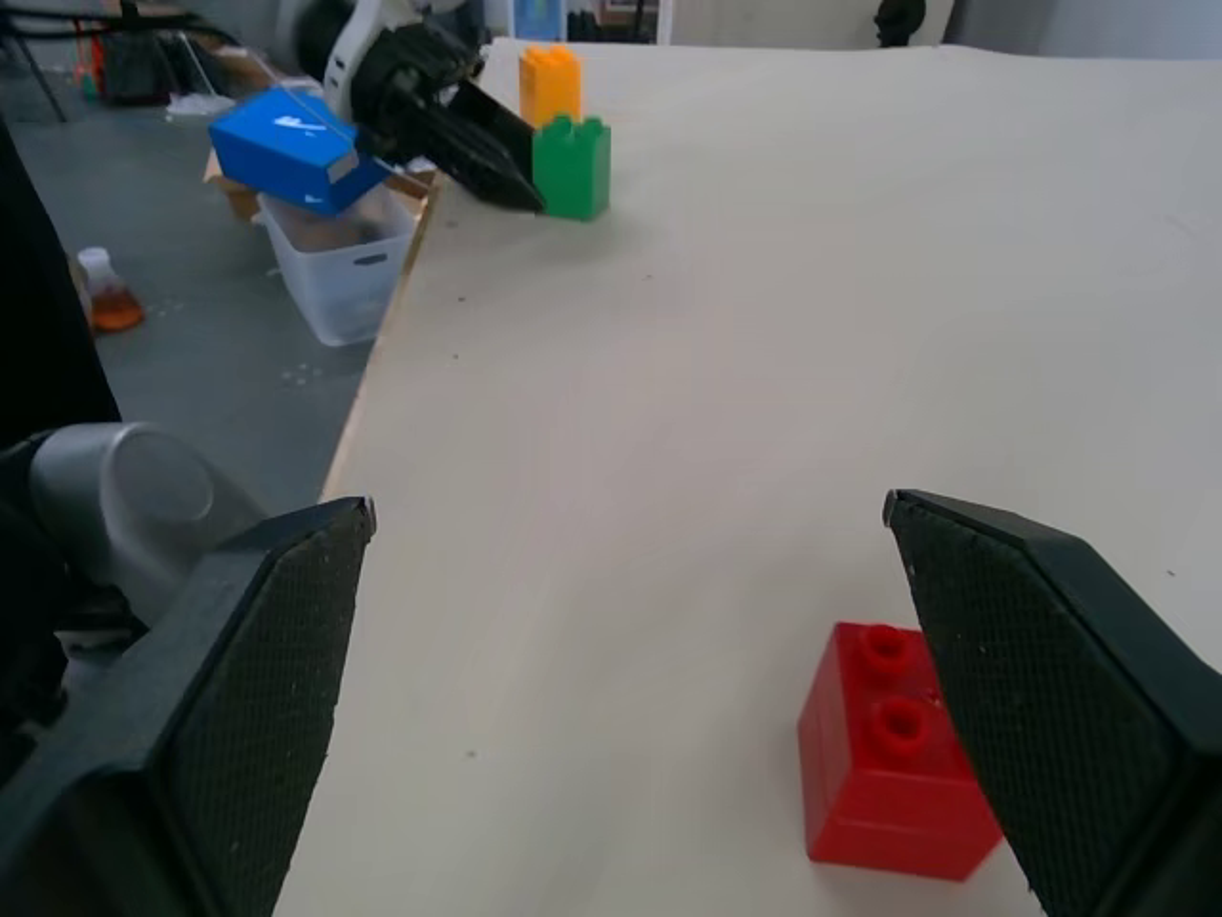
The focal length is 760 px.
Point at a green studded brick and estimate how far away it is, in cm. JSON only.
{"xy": [569, 151], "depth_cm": 35.1}
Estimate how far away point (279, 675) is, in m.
0.072
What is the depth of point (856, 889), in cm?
14.4
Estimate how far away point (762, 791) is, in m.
0.159
